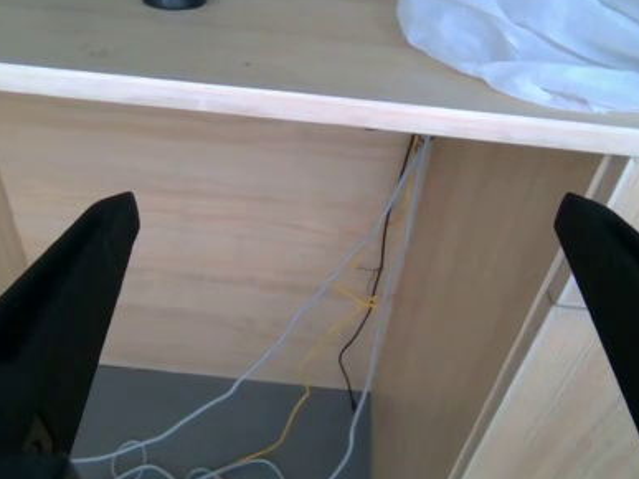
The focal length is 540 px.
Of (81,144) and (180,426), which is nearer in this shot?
(81,144)

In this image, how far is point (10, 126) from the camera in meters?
0.845

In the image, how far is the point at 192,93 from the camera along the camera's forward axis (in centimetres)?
31.0

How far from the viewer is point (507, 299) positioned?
47.9cm

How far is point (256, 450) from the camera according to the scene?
3.531 feet

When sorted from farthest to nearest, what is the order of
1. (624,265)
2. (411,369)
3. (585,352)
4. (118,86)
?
(411,369) → (585,352) → (118,86) → (624,265)

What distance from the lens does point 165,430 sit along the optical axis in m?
1.093

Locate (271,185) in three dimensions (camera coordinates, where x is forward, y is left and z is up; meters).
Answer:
(0.885, 0.081, 0.088)

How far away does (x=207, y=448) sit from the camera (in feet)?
3.527

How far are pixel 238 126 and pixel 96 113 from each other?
225 millimetres

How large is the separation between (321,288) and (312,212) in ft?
0.532

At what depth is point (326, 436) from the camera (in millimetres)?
1097

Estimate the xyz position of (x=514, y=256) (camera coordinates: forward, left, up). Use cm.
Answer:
(47.0, -16.8, -1.5)

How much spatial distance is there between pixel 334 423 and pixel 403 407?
1.043 ft

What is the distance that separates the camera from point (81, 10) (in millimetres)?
393

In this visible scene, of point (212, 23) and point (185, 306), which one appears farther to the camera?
point (185, 306)

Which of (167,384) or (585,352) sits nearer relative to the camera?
(585,352)

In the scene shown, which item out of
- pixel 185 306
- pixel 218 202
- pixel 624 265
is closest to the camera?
pixel 624 265

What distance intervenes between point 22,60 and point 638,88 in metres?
0.364

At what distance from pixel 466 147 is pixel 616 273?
551 mm

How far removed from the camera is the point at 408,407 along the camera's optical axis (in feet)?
2.629

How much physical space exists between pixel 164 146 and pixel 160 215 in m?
0.143

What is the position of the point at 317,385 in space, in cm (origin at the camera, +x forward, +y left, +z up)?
(117.1, 0.6, -31.7)
